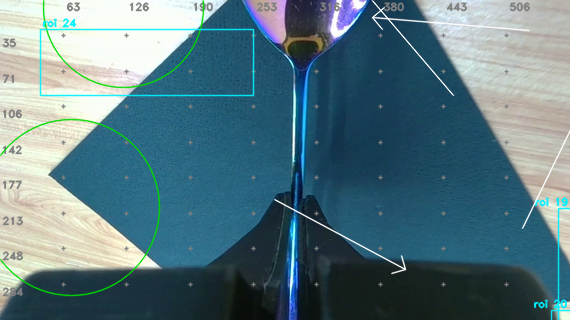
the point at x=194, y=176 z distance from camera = 18.1 centimetres
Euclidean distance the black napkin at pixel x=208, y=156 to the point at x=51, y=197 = 11.6 centimetres
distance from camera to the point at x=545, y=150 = 13.2 centimetres
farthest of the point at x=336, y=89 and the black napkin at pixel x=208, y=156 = the black napkin at pixel x=208, y=156
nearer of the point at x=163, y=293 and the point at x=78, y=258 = the point at x=163, y=293
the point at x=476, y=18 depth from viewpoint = 11.4 centimetres
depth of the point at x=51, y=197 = 21.7 centimetres
